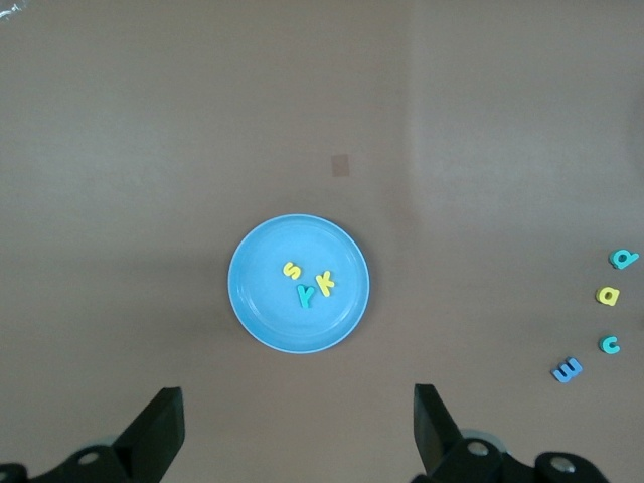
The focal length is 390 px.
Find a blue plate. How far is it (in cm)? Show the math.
Pixel: (267, 299)
Edges: (228, 283), (368, 283)
Size in pixels = 368 - 228 = 140 px
True size ~ 19.7 cm
Depth = focal length * true size / size in pixels = 390 * 19.7 / 140 = 54.9 cm
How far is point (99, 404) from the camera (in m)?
0.603
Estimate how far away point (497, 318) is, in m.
0.560
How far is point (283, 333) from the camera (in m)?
0.566
